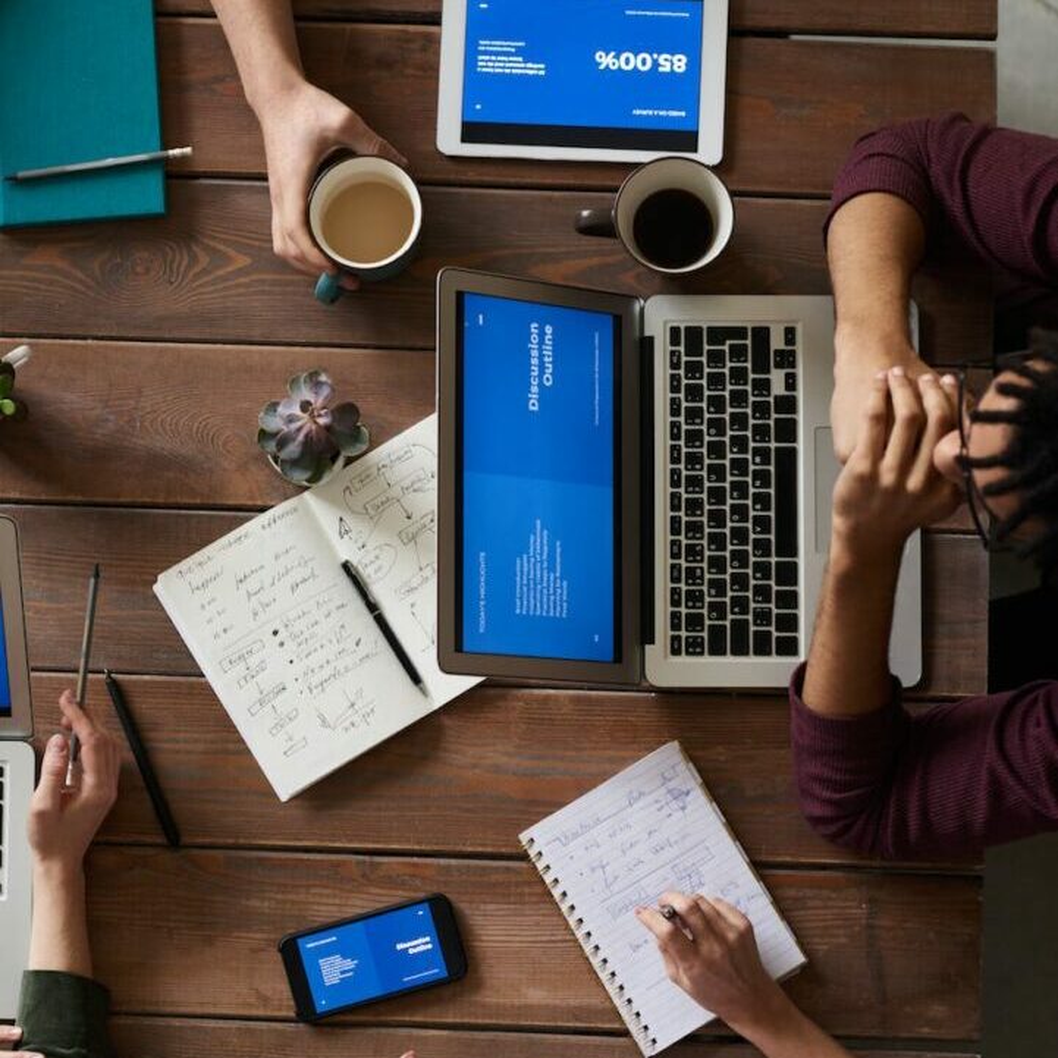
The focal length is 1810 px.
| the laptop keyboard at pixel column 732, row 492 depth value (m) | 1.50 |
| the notebook with diagram at pixel column 319, row 615 depth estimate (m) | 1.53 |
| the notebook with diagram at pixel column 319, row 615–the spiral notebook at pixel column 636, row 872 distance (m) | 0.34 |
| Distance (the laptop computer at pixel column 636, row 484, the laptop keyboard at pixel column 732, row 492) (m) | 0.08 |
| estimated depth of the laptop computer at pixel column 636, row 484 (m) | 1.49 |
| distance from camera to the spiral notebook at pixel column 636, row 872 (m) | 1.51 |
| dist the spot at column 33, row 250 to the spot at column 88, row 418 (m) | 0.15 |
| distance between the spot at column 754, row 468 and the spot at column 725, row 427 (m) | 0.04 |
